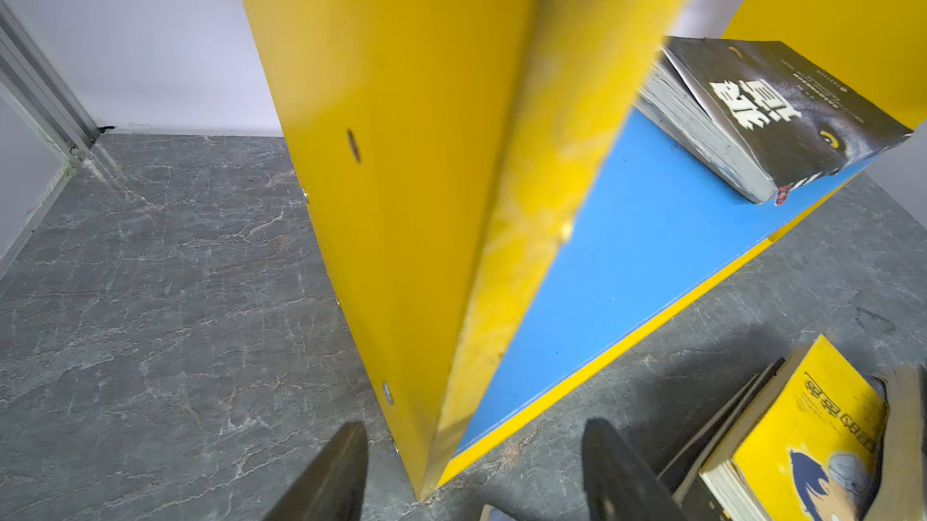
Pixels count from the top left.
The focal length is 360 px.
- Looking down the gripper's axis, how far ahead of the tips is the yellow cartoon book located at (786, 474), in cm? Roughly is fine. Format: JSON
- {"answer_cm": 8}
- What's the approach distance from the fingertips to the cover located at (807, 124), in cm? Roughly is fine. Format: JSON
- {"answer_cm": 20}
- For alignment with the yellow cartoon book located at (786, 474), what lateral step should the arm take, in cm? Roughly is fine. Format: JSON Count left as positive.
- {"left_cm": -21}
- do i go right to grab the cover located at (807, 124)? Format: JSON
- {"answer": true}
